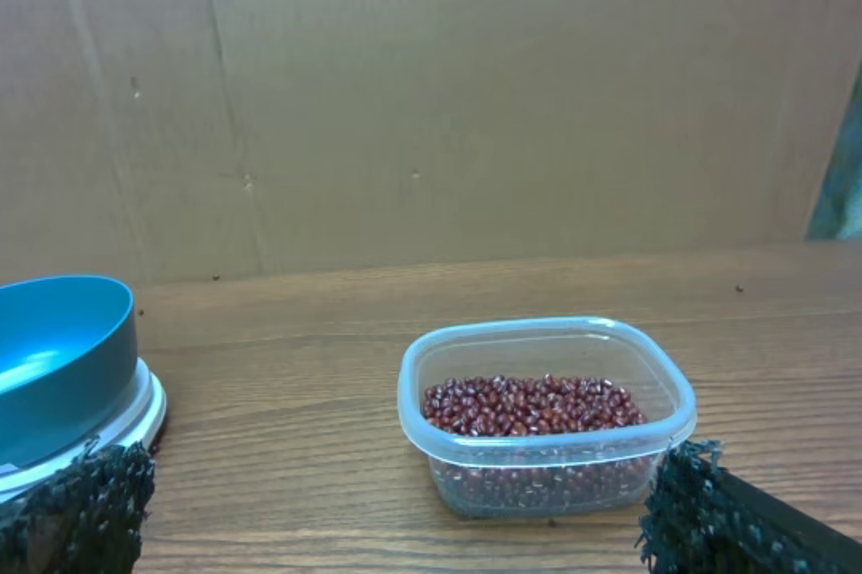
Q: How should I move, left or right, to get my gripper in line with the blue bowl near (18, 356)? Tell me briefly.
A: My answer: left.
